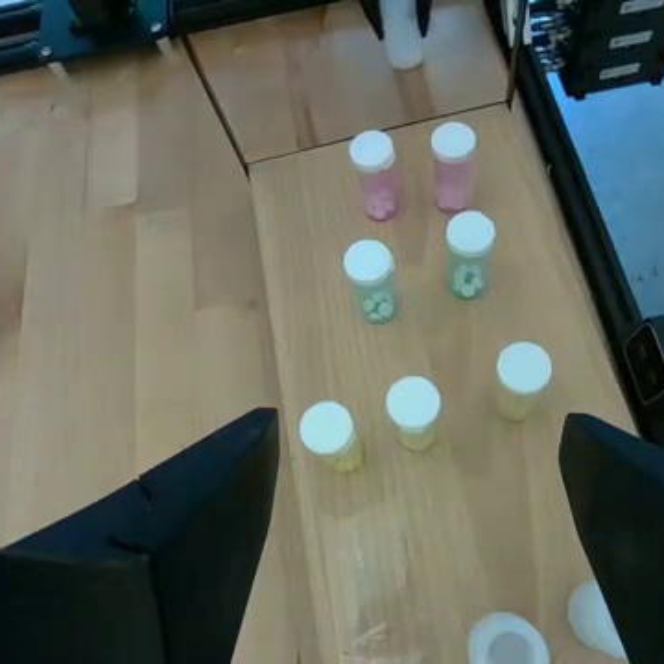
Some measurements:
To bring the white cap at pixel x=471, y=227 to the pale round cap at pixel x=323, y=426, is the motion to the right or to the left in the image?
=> left
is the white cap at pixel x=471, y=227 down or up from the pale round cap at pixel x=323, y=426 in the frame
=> up
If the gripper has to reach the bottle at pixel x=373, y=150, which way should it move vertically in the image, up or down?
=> up
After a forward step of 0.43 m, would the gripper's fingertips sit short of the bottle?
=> no
